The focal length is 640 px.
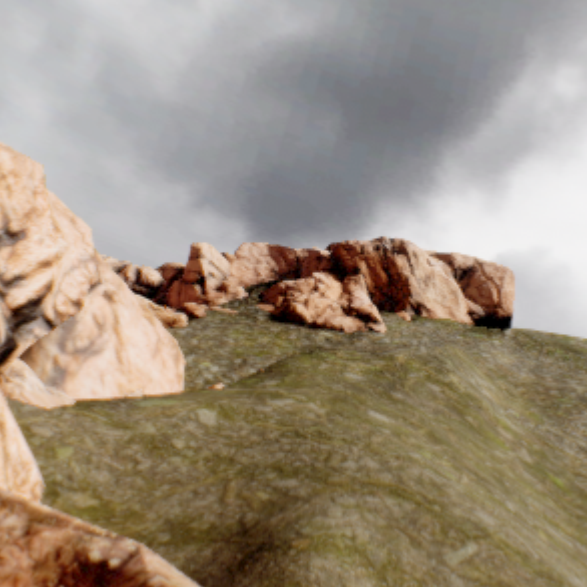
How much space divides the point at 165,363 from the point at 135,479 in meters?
13.6

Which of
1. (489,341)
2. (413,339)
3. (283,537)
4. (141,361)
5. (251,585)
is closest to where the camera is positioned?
(251,585)

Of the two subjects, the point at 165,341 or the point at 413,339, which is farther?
the point at 413,339

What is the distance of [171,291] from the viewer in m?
79.6

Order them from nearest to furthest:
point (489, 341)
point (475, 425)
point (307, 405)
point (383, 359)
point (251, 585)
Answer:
point (251, 585), point (307, 405), point (475, 425), point (383, 359), point (489, 341)

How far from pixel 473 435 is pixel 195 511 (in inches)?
679

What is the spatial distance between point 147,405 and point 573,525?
51.7ft

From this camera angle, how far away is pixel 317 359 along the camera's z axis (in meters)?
35.2

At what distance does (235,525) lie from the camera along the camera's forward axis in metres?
14.2

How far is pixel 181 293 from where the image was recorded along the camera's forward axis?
78905mm

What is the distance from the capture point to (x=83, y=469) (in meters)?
16.7

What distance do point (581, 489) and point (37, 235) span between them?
2453 centimetres

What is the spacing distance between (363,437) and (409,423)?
5.38 m

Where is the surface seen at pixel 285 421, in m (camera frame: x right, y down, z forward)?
(-0.10, 4.14, 21.76)

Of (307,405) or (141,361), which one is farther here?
(141,361)

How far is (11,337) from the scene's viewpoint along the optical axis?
18.8 m

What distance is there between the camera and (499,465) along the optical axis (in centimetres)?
2592

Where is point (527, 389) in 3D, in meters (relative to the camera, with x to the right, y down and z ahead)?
(19.15, 7.65, 50.55)

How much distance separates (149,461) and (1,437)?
16.7 feet

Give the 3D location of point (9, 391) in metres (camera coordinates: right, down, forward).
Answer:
(-7.79, 2.64, 19.40)

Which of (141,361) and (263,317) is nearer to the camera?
(141,361)

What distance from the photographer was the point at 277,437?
789 inches

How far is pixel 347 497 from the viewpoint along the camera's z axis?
15117 millimetres
